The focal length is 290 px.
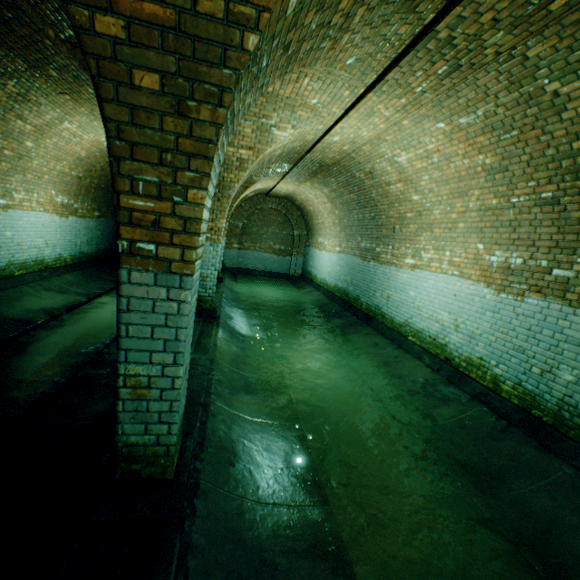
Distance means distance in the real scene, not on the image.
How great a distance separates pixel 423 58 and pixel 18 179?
8937 mm

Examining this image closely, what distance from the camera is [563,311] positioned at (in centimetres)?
380

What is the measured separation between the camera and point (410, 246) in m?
7.10

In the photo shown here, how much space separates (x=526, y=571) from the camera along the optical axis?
2.60m

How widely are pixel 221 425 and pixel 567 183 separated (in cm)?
515

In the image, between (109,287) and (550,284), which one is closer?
(550,284)

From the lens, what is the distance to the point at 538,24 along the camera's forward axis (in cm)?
251

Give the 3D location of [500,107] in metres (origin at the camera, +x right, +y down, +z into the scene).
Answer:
(2.66, -2.31, 3.66)

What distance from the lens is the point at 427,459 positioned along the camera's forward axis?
390 centimetres

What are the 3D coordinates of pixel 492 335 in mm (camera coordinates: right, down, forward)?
(3331, 753, 4770)

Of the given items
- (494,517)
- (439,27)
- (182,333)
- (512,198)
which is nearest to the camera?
(182,333)

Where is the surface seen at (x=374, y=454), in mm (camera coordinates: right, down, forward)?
(1121, 2176, 3836)

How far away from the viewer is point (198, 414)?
336 centimetres

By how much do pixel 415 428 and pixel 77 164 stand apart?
11.2 m

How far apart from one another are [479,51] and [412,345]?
523cm

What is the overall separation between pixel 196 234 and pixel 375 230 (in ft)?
25.2

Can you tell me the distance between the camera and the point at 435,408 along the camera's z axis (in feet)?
15.9

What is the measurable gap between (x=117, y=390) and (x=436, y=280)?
6.04 metres

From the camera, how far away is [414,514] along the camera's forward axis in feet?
9.93

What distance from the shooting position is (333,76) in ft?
12.7

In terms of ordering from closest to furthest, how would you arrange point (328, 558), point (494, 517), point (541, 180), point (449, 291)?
1. point (328, 558)
2. point (494, 517)
3. point (541, 180)
4. point (449, 291)

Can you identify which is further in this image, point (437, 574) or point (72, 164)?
point (72, 164)

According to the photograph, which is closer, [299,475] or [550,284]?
[299,475]
